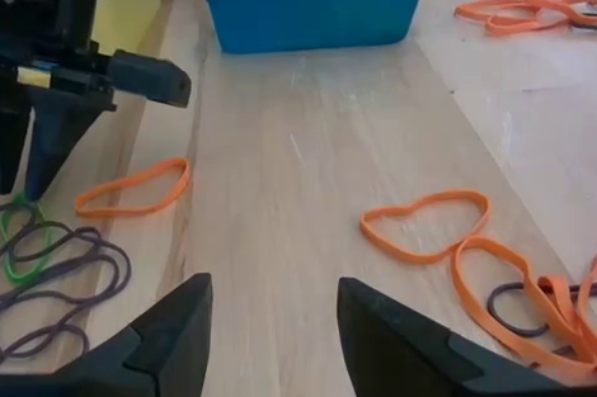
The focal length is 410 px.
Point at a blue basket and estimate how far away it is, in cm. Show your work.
Position in the image: (269, 20)
Endpoints: (214, 21), (410, 21)
Size in pixels = 410 - 214 = 196 px
True size ~ 16.7 cm
Depth = focal length * true size / size in pixels = 410 * 16.7 / 196 = 34.9 cm
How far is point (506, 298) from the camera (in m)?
0.188
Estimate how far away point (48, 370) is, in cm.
19.1
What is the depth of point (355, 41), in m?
0.360
